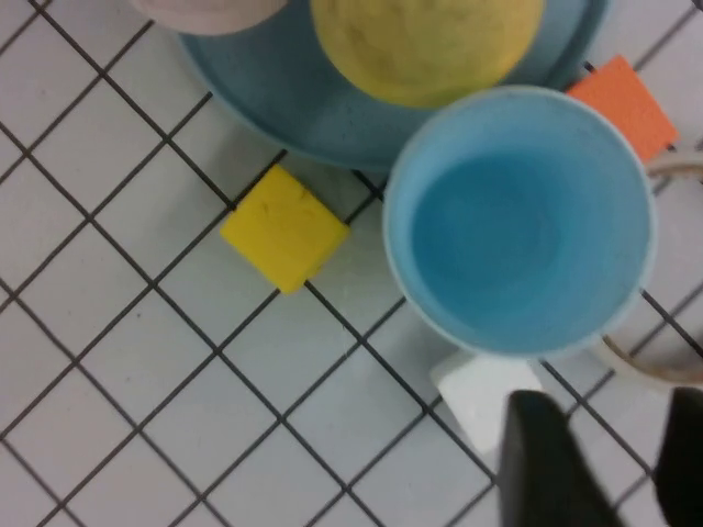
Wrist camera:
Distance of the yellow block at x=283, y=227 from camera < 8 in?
nope

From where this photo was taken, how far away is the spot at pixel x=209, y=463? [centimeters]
Close to 30.1 cm.

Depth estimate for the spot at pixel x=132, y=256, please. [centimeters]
Approximately 30.7 cm.

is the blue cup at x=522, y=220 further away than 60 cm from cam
nope

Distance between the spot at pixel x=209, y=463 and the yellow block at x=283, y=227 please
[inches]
About 4.6 in.

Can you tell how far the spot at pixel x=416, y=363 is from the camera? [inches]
Around 11.7 in.

